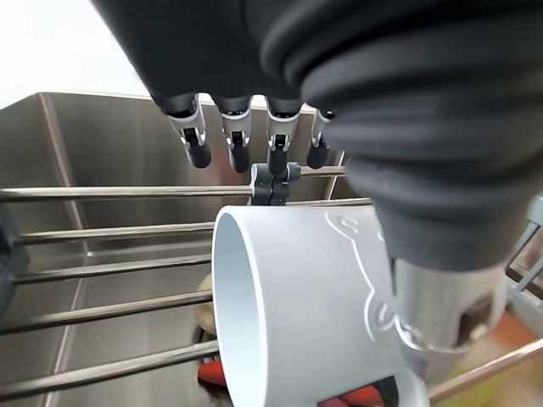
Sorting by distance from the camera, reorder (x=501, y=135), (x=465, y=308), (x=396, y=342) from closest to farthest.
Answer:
(x=501, y=135), (x=465, y=308), (x=396, y=342)

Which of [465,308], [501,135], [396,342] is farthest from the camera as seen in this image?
[396,342]

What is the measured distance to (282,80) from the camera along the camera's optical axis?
7.5 cm

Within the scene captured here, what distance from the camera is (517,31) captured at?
1.38 inches

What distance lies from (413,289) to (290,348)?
0.04 metres

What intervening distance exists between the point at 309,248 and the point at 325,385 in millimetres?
40

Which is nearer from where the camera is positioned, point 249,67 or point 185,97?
point 249,67

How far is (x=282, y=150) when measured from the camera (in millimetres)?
153

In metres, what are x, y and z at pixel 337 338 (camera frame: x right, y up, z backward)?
(0.018, -0.035, -0.076)

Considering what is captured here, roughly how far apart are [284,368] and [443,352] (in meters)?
0.04

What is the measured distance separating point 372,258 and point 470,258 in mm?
33

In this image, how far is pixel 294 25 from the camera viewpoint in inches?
1.93

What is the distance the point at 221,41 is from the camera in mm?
63

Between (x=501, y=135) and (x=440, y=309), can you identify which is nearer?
(x=501, y=135)

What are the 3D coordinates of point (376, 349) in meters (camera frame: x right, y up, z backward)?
(0.031, -0.040, -0.080)

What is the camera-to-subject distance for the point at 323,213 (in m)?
0.10

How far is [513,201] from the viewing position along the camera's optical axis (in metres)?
0.04

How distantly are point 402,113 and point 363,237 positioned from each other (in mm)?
51

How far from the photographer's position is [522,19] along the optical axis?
35mm

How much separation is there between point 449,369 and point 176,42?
116 mm

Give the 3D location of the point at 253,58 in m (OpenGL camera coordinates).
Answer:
(-0.006, 0.041, -0.068)

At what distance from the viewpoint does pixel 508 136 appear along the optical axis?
0.132 ft
